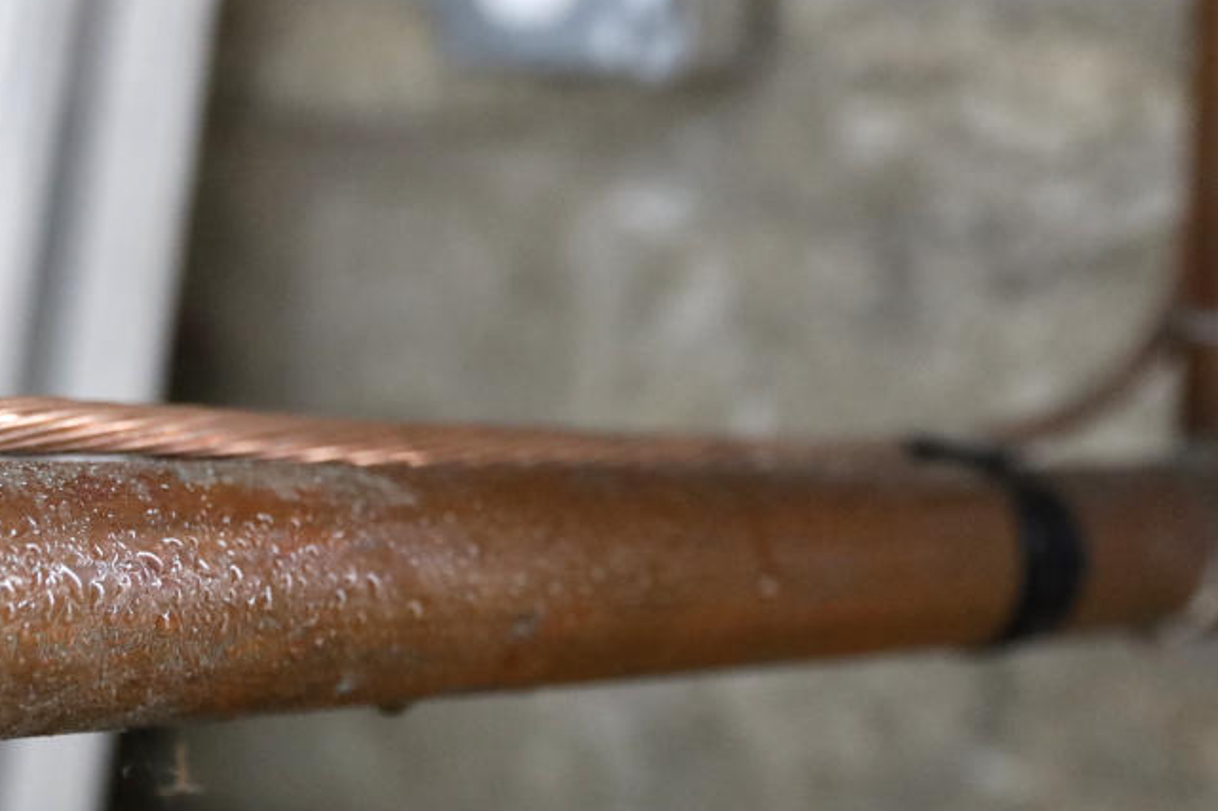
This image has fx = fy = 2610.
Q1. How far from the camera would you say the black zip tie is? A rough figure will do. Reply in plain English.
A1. The distance between the lens and the black zip tie is 740 millimeters.

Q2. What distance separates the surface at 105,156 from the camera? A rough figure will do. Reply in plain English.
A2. Looking through the camera, the surface at 105,156 is about 923 millimeters away.

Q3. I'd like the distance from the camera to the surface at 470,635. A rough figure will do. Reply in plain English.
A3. The photo places the surface at 470,635 at a depth of 581 millimeters.

